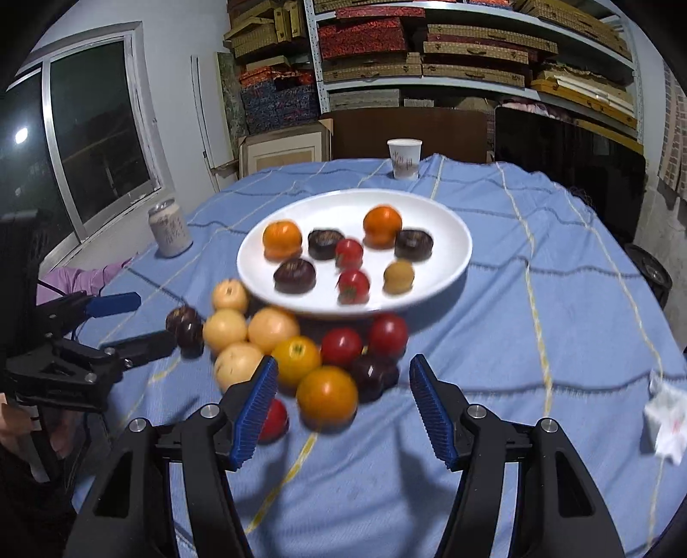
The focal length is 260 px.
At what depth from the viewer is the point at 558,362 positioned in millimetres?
156

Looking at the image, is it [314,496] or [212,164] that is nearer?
[314,496]

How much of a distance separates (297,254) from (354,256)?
0.080m

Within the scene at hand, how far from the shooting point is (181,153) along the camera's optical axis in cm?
113.7

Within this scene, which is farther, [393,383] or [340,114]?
[340,114]

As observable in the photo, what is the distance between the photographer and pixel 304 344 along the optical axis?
0.570 ft

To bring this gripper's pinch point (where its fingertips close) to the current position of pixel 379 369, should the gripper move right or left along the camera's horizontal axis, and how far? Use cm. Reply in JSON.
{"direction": "right", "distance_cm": 2.1}

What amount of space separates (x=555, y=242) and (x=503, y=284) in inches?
6.23

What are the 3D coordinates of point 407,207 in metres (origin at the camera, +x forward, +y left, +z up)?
(0.345, -0.085, 0.117)

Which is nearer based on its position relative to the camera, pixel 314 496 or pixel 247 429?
pixel 247 429

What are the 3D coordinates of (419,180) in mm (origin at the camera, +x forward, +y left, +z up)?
(513, -158, 240)

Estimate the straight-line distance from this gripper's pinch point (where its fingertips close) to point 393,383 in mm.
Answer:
53

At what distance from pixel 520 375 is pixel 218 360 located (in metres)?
0.224

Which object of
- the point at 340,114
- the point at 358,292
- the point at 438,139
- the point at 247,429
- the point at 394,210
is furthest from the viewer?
the point at 340,114

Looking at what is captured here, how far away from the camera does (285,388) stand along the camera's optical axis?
18.4cm

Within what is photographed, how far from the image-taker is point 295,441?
15.0cm

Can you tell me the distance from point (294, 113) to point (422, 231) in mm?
1532

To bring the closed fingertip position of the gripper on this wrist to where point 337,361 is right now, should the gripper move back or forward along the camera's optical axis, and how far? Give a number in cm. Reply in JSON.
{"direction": "forward", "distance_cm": 5.0}

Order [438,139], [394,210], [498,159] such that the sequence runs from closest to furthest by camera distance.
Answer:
1. [394,210]
2. [498,159]
3. [438,139]

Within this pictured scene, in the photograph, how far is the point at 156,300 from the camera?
0.293 m

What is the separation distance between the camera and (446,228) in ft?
0.956

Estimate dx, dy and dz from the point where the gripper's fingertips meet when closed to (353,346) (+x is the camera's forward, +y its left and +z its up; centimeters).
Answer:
(5.3, -0.5, -0.1)

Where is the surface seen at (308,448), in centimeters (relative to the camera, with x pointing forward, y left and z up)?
(14.5, 2.3, -9.9)

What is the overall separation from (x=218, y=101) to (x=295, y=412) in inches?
71.79

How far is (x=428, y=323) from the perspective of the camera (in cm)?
21.7

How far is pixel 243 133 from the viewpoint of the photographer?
147.8 cm

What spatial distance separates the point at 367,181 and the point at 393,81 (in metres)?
0.987
